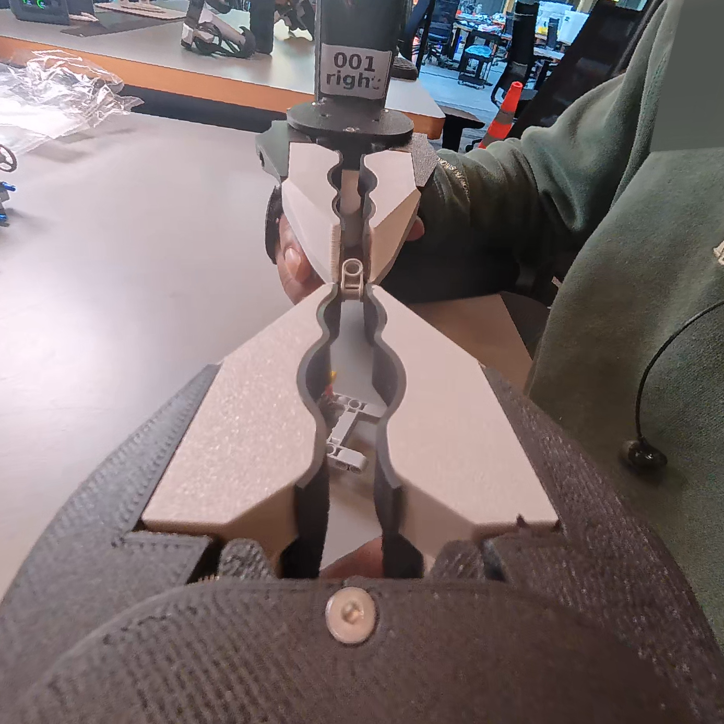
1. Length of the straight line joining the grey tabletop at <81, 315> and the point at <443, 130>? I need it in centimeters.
113.0 centimeters
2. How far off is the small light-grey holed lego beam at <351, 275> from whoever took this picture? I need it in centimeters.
14.9 centimeters
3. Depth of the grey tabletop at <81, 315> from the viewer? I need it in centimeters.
27.5 centimeters
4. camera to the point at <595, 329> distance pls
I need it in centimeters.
24.7 centimeters
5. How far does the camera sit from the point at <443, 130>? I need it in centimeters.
112.2 centimeters
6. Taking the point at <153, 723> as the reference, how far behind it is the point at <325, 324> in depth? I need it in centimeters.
7.0 centimeters
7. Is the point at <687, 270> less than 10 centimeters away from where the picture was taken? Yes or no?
No
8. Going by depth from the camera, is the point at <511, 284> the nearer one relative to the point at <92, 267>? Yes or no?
No
